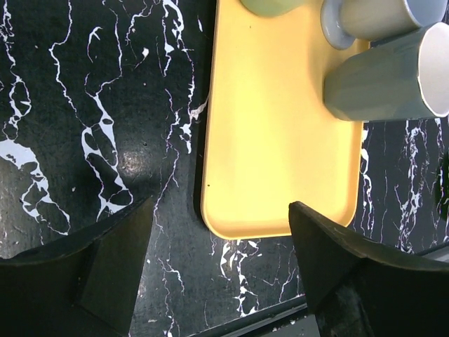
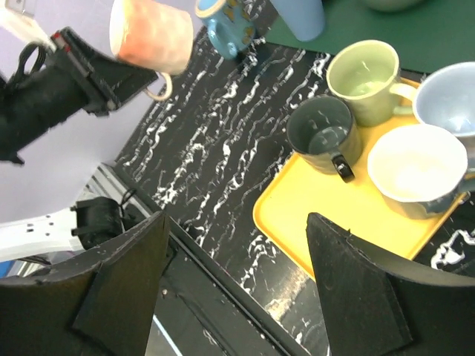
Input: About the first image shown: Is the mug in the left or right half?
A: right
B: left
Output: A
